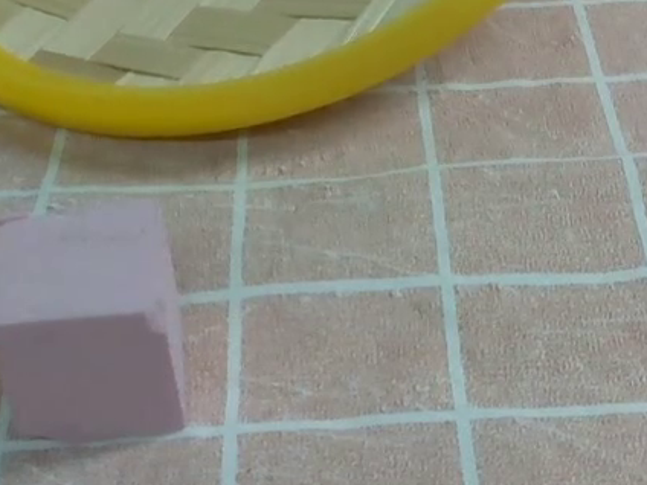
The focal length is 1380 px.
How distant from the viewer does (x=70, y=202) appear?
0.346 metres

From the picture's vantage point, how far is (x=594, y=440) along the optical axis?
0.278 m

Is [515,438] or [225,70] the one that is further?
[225,70]

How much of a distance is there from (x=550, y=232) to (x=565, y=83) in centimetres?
6.2

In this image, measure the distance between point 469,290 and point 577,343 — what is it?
0.029 metres

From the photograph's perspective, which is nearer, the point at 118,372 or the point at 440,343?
the point at 118,372

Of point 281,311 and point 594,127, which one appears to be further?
point 594,127

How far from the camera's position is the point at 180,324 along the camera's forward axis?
0.300 metres

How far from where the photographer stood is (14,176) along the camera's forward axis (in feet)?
1.166

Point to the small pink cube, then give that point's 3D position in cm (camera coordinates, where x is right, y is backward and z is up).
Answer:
[86,322], at (-4.5, -26.6, -1.5)

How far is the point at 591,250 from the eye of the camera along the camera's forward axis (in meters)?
0.320

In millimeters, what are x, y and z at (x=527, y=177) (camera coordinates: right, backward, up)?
(50, -342, 16)

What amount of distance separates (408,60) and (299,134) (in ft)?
0.113

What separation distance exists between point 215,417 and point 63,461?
3.2 cm

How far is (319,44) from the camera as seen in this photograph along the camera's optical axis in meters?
0.359

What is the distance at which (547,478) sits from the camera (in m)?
0.272

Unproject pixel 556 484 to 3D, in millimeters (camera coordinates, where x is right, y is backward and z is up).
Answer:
(46, -270, -48)

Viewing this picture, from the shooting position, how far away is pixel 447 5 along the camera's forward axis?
0.345 meters
